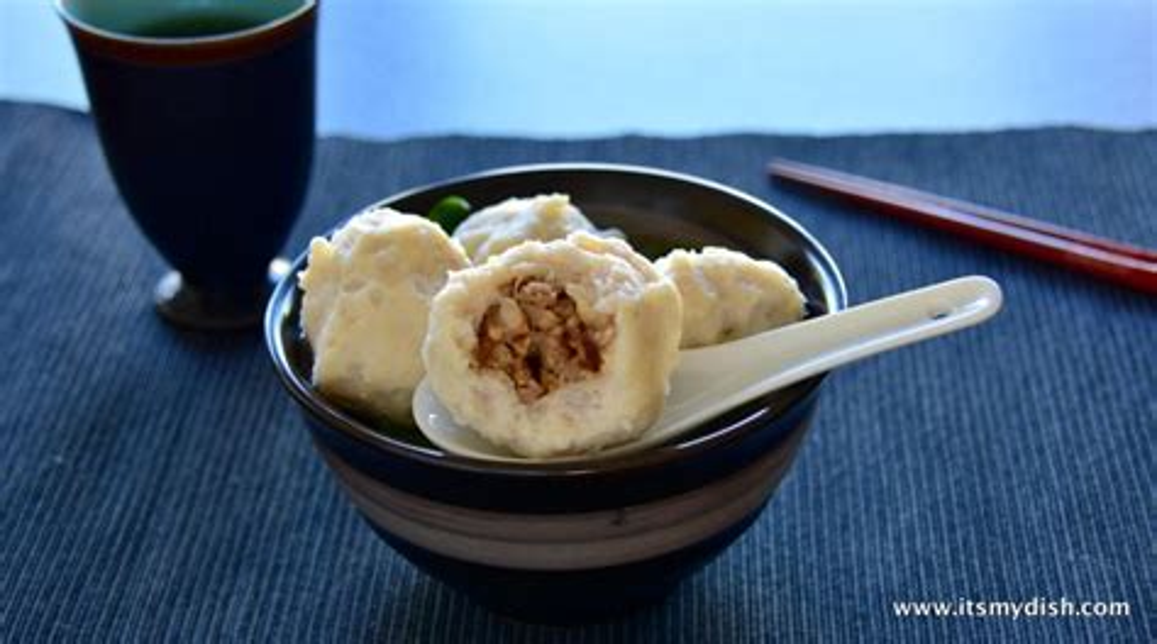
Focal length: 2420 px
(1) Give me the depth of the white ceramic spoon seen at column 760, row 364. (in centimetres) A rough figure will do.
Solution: 54
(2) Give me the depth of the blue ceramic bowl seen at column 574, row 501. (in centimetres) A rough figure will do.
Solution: 51
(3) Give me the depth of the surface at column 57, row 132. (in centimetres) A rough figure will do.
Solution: 80
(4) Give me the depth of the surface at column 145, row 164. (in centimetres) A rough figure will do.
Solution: 68
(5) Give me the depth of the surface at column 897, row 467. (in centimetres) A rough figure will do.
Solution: 62
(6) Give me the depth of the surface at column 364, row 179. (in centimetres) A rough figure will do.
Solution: 76
